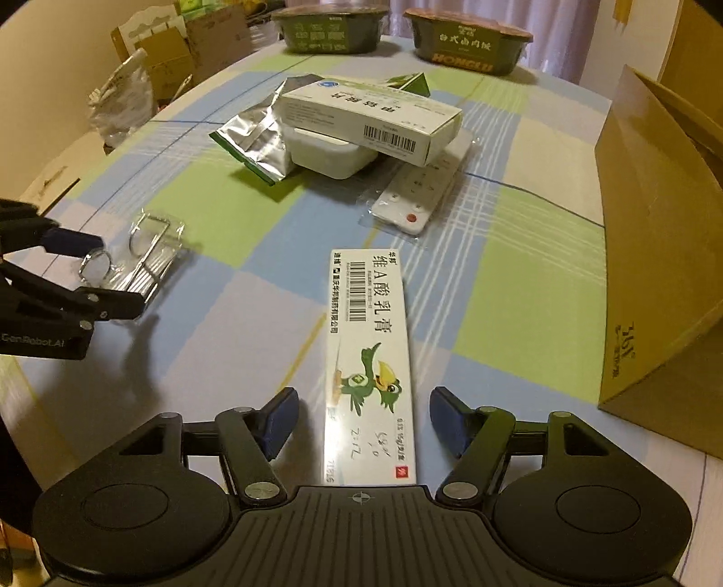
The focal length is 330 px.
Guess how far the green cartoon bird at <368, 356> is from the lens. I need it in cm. 16.9 centimeters
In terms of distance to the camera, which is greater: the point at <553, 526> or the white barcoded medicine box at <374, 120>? the white barcoded medicine box at <374, 120>
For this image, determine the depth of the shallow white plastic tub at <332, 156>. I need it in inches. 8.3 inches
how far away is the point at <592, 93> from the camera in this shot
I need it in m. 0.418 meters
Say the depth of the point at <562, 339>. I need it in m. 0.180 meters
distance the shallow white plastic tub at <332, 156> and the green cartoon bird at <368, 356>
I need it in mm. 136 millimeters
